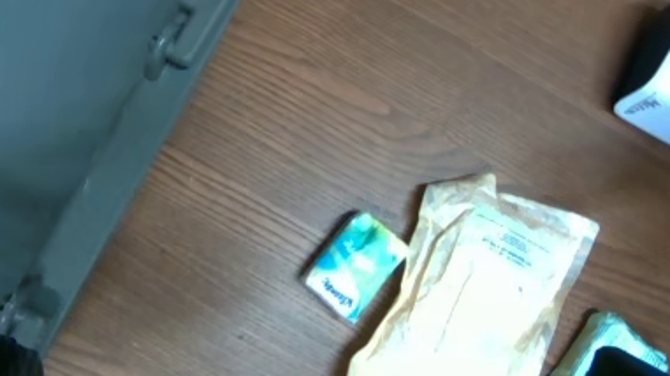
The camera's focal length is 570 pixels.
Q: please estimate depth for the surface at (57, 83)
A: 414 millimeters.
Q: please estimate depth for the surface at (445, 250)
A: 453 millimeters.
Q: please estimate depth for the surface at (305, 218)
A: 468 millimeters.
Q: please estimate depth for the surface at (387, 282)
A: 464 millimeters.
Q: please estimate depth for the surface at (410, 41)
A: 502 millimeters.
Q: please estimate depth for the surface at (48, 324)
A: 169 millimeters.
